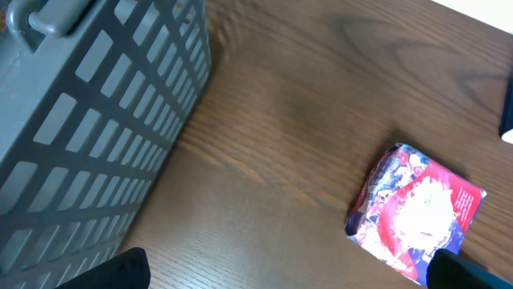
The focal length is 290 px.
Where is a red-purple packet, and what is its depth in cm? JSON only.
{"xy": [414, 211], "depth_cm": 32.2}
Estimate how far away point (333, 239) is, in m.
0.38
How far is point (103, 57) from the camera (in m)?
0.15
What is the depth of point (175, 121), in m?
0.31
